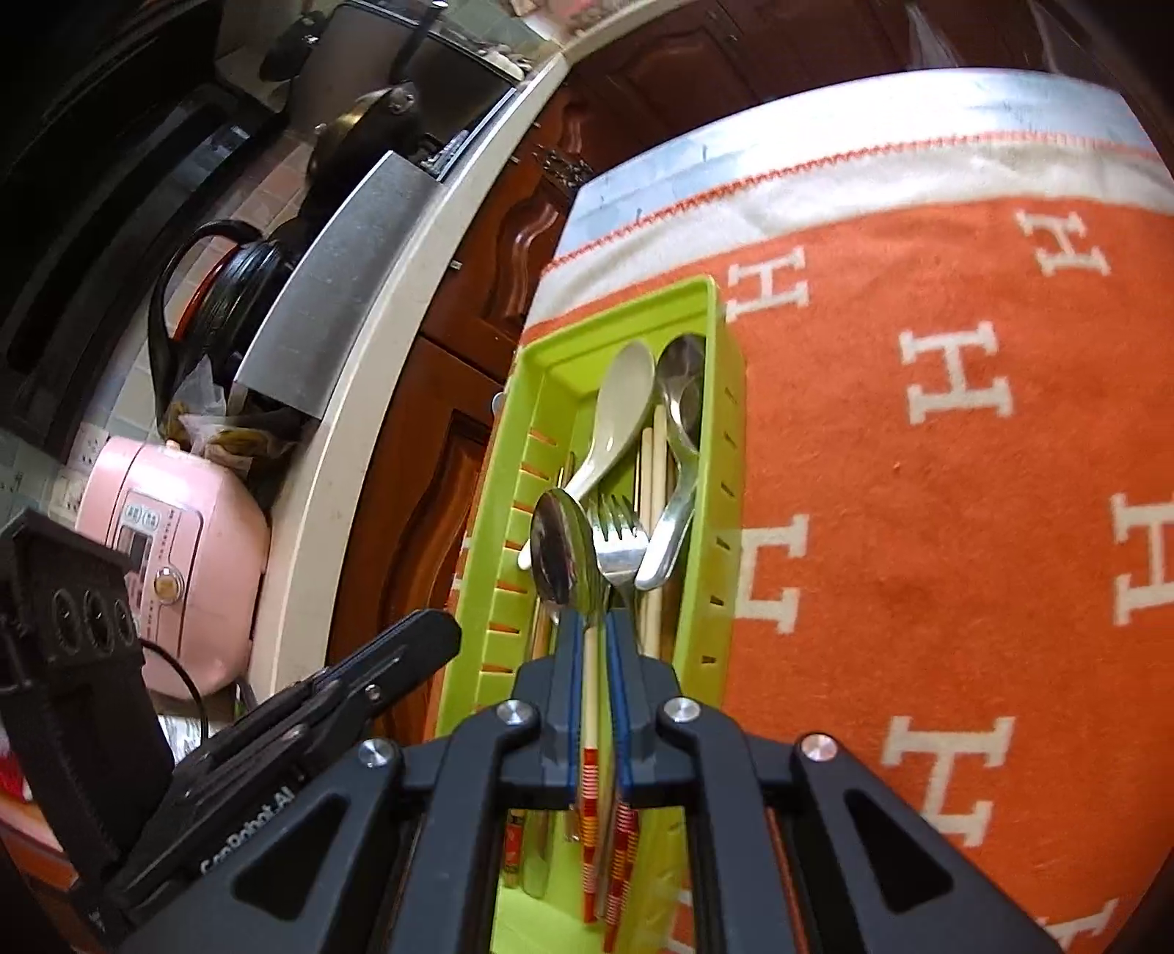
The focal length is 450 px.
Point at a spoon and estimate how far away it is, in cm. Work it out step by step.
Pixel: (629, 382)
Endpoints: (592, 490), (643, 342)
Size in the image = sqrt((643 - 592)^2 + (490 - 342)^2) = 157 px
Actual size: about 7.6 cm
Distance = focal length * actual size / size in the image = 450 * 7.6 / 157 = 21.8 cm
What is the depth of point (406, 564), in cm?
35.3
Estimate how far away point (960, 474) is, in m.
0.118
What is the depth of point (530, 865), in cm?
16.9
